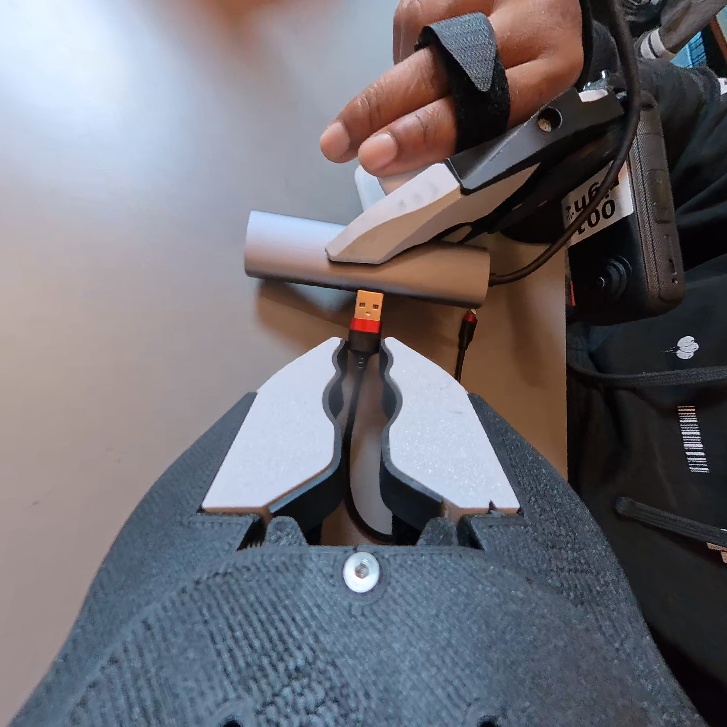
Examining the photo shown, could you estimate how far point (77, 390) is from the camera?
0.356 ft

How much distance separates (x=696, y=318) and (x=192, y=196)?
36.1 centimetres

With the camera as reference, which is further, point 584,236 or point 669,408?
point 669,408

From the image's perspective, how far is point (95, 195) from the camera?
122 millimetres

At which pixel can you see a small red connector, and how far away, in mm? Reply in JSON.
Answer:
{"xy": [470, 319], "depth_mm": 214}

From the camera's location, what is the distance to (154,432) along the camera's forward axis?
0.386 feet

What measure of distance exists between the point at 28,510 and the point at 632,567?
0.331 metres

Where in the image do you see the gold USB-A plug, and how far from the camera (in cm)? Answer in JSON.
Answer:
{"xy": [369, 306], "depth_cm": 13.7}

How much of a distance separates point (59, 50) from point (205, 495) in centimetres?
18.9

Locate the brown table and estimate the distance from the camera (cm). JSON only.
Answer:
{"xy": [118, 275], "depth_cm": 12.1}

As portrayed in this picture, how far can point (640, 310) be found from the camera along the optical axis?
14.8cm

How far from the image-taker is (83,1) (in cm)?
13.2

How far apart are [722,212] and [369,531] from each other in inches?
14.86

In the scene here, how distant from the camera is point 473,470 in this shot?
0.071 metres

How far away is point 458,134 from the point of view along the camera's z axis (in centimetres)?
11.8

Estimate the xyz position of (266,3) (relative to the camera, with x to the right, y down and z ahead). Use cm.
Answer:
(-5.8, -21.5, 18.2)

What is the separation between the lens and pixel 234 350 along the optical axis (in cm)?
13.8

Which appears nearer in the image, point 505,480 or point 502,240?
point 505,480

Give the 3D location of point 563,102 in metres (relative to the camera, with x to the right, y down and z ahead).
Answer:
(0.072, -0.094, 0.110)

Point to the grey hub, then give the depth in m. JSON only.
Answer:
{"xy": [299, 251], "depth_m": 0.130}

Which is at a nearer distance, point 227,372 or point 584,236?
point 227,372
